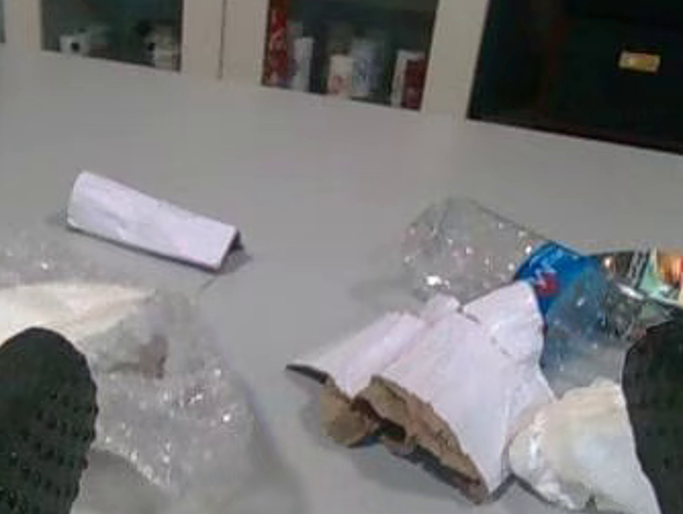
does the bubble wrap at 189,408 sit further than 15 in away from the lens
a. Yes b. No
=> b
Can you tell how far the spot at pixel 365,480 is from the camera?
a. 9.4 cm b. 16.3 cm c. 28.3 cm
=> c
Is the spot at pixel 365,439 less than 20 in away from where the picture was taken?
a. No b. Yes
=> b
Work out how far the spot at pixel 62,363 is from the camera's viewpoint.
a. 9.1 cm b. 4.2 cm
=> a
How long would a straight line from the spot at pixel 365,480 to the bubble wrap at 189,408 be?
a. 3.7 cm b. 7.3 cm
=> b
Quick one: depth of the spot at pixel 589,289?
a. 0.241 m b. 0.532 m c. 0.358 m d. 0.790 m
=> c
